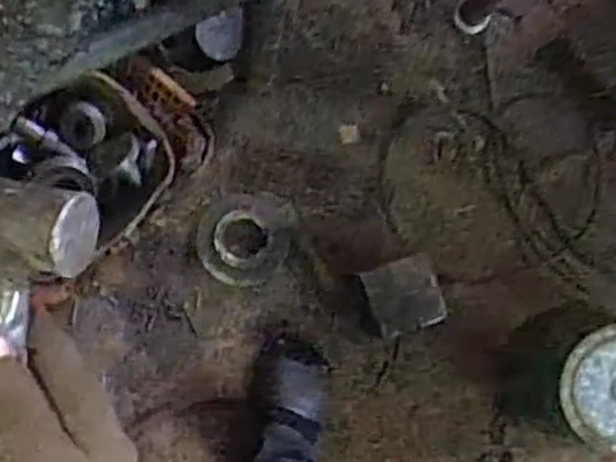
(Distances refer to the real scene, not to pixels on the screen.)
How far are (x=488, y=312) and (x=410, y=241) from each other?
15.0 cm

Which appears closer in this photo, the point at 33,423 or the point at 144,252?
the point at 33,423

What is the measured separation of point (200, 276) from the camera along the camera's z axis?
3.889ft

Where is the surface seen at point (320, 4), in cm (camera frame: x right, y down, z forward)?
(1.2, -33.2, 121.5)

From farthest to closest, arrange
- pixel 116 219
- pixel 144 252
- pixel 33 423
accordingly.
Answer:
1. pixel 144 252
2. pixel 116 219
3. pixel 33 423

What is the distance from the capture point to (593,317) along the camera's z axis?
3.714 ft

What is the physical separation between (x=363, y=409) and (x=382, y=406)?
0.028 m

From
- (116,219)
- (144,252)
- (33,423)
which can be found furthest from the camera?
(144,252)

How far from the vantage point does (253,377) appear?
118.3cm

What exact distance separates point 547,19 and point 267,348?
611mm

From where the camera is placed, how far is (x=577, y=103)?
1.204 m

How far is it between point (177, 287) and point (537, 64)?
2.004 feet

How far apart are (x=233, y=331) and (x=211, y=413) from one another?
0.422 feet

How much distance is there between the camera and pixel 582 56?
120.3 centimetres

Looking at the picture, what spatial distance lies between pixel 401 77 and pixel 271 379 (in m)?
0.493

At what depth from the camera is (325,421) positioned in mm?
1185

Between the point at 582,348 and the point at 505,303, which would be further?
the point at 505,303

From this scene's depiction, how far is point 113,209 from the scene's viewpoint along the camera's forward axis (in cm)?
102.2

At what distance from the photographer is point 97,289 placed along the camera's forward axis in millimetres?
1163

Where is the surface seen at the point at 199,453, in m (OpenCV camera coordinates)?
(-0.165, 0.338, 1.168)

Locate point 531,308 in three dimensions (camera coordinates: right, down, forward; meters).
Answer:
(0.307, 0.112, 1.173)

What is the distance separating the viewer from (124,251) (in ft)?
3.810
